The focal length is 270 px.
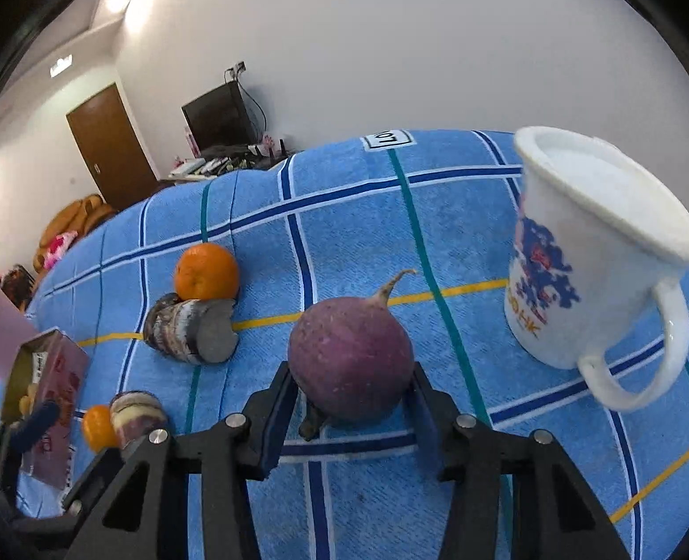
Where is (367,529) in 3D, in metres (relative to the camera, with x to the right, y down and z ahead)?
(0.009, 0.101, 0.075)

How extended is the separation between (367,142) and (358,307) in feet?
0.473

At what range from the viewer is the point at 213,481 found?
0.148 feet

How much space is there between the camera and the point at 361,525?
7.7 centimetres

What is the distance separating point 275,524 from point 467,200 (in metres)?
0.214

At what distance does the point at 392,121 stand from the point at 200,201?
1057mm

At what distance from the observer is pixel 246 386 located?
0.440 ft

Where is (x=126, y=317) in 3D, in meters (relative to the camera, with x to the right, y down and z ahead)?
(-0.203, 0.030, 0.191)

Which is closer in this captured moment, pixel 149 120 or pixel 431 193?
pixel 431 193

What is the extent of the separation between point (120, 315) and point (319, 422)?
223 millimetres

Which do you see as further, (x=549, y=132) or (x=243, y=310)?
(x=243, y=310)

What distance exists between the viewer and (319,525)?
7.9 centimetres

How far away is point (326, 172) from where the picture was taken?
0.588ft

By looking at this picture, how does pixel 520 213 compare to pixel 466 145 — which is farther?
pixel 466 145

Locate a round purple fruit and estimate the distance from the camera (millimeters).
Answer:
(350, 347), 86 millimeters

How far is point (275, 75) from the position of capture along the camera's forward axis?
1.113m

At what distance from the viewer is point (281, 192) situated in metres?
0.181

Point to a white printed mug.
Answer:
(589, 281)

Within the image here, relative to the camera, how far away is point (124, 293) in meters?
0.200
